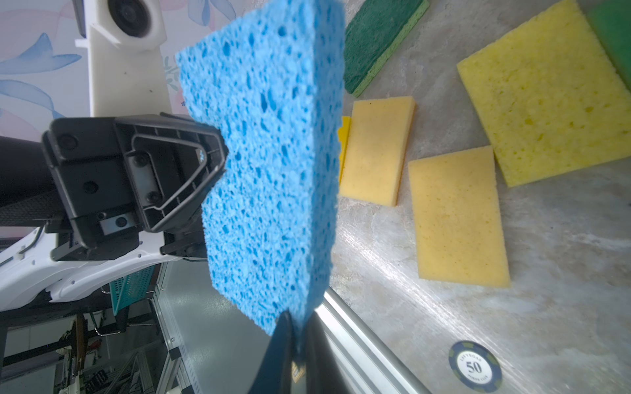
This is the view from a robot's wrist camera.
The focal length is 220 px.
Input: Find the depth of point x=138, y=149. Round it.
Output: approximately 12 centimeters
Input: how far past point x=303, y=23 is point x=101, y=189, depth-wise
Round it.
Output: approximately 7 centimeters
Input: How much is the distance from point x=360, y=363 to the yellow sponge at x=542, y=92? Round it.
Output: approximately 32 centimeters
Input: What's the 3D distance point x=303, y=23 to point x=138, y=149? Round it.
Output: approximately 11 centimeters
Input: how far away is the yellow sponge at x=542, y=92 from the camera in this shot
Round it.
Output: approximately 18 centimeters
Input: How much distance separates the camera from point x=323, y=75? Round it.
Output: approximately 6 centimeters
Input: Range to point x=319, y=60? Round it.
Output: approximately 6 centimeters
